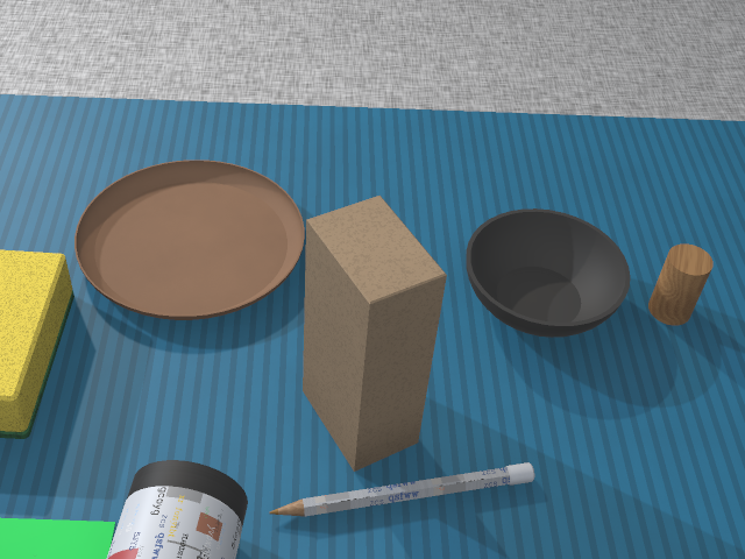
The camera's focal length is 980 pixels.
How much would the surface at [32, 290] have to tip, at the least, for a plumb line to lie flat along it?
About 90 deg.
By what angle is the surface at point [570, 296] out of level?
About 0 deg.
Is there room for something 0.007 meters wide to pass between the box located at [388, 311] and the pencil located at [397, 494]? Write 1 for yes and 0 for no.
1
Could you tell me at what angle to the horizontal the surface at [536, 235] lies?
About 56 deg.
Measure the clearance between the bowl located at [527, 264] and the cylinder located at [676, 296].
About 0.022 meters.
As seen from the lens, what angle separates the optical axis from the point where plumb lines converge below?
About 44 deg.
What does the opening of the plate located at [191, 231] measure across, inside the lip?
About 0.150 meters.
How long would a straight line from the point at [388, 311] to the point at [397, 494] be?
About 0.125 meters.
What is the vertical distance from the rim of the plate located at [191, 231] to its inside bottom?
About 0.011 meters.
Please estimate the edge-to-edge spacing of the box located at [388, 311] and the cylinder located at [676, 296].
About 0.194 meters.
